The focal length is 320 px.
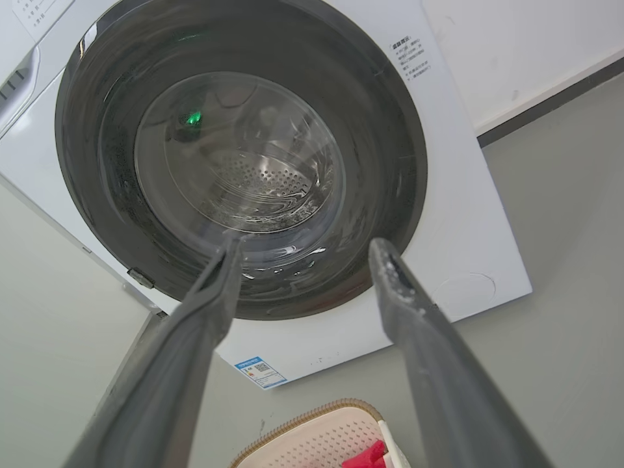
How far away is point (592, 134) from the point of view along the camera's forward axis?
2.710 ft

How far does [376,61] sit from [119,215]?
41.5 centimetres

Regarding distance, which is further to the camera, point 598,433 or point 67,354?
point 67,354

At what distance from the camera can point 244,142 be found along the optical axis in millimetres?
466

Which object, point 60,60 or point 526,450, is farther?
point 60,60

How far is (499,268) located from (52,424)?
4.513ft

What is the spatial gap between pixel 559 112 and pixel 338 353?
3.198 feet

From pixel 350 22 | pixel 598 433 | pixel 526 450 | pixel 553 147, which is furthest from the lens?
pixel 553 147

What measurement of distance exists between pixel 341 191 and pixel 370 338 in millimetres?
360

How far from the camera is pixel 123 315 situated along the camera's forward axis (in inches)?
53.22

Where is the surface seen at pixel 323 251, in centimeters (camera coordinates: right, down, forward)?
(1.7, 2.8, 50.6)

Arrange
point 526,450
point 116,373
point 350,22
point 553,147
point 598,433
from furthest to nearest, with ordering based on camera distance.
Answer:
point 116,373
point 553,147
point 598,433
point 350,22
point 526,450

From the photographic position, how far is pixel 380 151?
39.6cm

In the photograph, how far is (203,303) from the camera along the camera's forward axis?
0.082 m

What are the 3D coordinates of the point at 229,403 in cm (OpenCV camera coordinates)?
(-23.0, 47.1, 87.6)

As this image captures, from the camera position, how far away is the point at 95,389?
113.6 cm

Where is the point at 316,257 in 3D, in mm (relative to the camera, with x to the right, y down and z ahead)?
(5, 37, 514)

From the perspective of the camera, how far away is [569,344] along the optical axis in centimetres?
52.4

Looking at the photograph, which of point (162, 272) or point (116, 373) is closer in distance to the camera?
point (162, 272)

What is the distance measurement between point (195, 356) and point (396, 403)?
0.649m

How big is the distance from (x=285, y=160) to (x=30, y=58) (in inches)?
14.35

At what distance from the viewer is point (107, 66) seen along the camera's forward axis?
0.357 metres

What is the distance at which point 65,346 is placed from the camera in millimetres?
1108
